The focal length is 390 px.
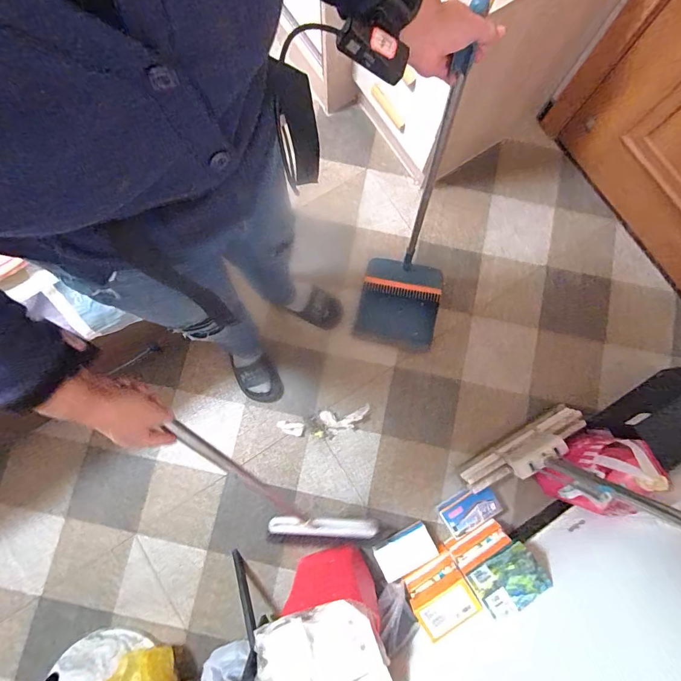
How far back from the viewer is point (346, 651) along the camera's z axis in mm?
849

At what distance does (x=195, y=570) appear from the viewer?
113.8cm

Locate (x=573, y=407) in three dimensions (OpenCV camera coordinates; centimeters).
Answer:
(68.7, 19.8, 115.1)

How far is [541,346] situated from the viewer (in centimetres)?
126.1

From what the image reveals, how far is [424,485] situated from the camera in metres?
1.15

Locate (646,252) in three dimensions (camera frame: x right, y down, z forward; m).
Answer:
(1.023, -0.294, 1.308)

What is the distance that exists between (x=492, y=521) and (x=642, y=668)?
0.37m

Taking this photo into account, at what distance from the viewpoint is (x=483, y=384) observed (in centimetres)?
126.4

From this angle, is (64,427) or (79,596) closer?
(79,596)

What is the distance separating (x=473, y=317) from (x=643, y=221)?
62.9cm

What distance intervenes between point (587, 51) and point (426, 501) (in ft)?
4.31

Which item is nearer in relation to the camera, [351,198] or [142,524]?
[142,524]

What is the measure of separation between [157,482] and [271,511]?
35.9 centimetres

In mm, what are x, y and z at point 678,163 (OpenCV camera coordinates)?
(924, -484, 1067)

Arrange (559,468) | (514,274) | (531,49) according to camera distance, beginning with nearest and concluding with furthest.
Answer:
(559,468), (531,49), (514,274)

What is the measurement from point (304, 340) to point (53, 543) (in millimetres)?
929

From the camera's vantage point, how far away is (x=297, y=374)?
3.990 ft

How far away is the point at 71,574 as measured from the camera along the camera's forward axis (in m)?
1.12

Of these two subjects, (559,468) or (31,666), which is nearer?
(559,468)

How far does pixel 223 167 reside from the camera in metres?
0.29

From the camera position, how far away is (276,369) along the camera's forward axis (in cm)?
122.3

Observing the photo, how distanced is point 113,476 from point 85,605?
34.4 centimetres

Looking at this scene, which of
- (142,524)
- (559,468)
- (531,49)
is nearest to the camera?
(559,468)
